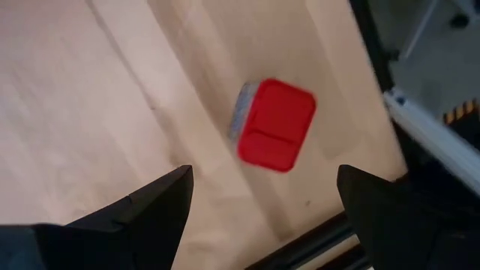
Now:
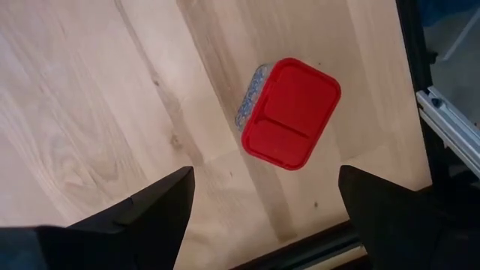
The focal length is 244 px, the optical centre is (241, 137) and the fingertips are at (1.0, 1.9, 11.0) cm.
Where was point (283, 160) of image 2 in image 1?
[275, 165]
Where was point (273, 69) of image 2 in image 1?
[258, 88]
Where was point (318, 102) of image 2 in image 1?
[298, 112]
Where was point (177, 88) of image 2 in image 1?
[171, 111]
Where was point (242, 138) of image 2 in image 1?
[237, 149]
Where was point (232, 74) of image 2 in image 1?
[220, 94]
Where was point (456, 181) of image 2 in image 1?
[427, 169]
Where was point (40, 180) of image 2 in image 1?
[48, 210]
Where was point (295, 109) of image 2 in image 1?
[280, 120]
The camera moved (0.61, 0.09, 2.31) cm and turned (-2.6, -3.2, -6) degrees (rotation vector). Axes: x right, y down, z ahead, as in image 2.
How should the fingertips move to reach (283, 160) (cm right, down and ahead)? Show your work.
Match in image 1: (275, 165)
Lens distortion: small
Corrected for the turn = (275, 165) rotated by (2.6, 3.2, 6) degrees = (286, 158)
Parallax in x = 286 - 283 = 3 px, too small to triangulate
Depth by eye ~ 15.6 cm
Right of the camera = (x - centre x) * depth / focal length = (283 - 241) * 15.6 / 244 = 2.7 cm
Down from the camera = (y - centre y) * depth / focal length = (160 - 137) * 15.6 / 244 = 1.5 cm
Offset = (right, down, depth) - fingertips = (2.7, 1.5, 15.6) - (1.0, 1.9, 11.0) = (1.7, -0.4, 4.6) cm
Would closing now pinch that exact spot? no
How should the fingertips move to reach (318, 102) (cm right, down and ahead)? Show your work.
Match in image 1: (298, 112)
Lens distortion: small
Corrected for the turn = (298, 112) rotated by (2.6, 3.2, 6) degrees = (316, 107)
Parallax in y = 107 - 102 = 5 px, too small to triangulate
Depth by eye ~ 14.9 cm
Right of the camera = (x - centre x) * depth / focal length = (318 - 241) * 14.9 / 244 = 4.7 cm
Down from the camera = (y - centre y) * depth / focal length = (102 - 137) * 14.9 / 244 = -2.1 cm
Offset = (right, down, depth) - fingertips = (4.7, -2.1, 14.9) - (1.0, 1.9, 11.0) = (3.7, -4.0, 3.9) cm
Would closing now pinch that exact spot? no
